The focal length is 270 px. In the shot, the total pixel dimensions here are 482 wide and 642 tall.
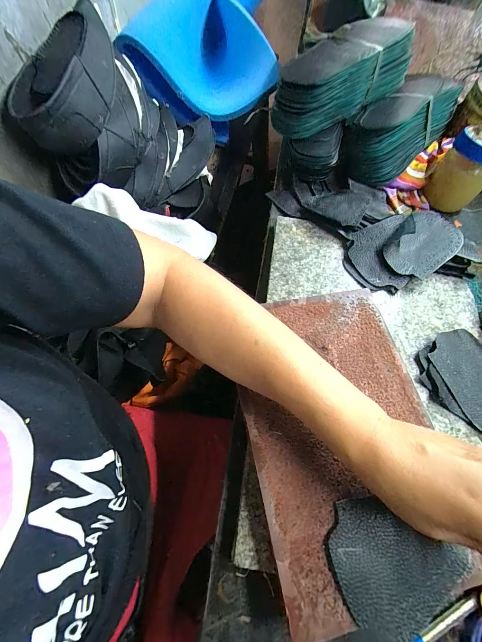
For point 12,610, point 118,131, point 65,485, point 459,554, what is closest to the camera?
point 12,610

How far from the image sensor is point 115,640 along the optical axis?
277 mm

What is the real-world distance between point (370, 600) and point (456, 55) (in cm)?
85.5

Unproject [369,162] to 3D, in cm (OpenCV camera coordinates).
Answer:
(19.9, -24.4, 42.1)

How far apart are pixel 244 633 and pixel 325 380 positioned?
0.731 feet

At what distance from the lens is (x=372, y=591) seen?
0.694 ft

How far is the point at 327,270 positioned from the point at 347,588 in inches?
12.46

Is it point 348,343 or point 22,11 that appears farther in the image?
point 22,11

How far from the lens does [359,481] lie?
24.3 centimetres

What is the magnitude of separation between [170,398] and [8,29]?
2.251ft

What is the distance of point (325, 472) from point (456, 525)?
0.10 metres

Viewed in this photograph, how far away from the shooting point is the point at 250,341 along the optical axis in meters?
0.22

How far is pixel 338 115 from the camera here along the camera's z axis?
420 mm

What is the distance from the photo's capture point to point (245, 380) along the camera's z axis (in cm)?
23.2

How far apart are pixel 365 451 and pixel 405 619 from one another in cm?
14.1

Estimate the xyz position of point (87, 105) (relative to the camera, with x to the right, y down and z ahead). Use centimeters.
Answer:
(-26.5, -37.1, 47.0)

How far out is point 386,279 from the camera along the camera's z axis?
35.7 centimetres

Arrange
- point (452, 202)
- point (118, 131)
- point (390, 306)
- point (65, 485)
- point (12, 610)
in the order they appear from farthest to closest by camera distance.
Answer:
point (118, 131)
point (452, 202)
point (390, 306)
point (65, 485)
point (12, 610)

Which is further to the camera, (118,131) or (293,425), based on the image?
(118,131)

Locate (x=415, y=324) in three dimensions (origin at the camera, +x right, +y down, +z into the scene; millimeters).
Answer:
(218, 4, 340)

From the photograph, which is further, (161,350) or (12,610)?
(161,350)

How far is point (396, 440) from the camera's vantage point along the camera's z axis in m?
0.19

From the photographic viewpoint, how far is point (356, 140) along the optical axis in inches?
16.22
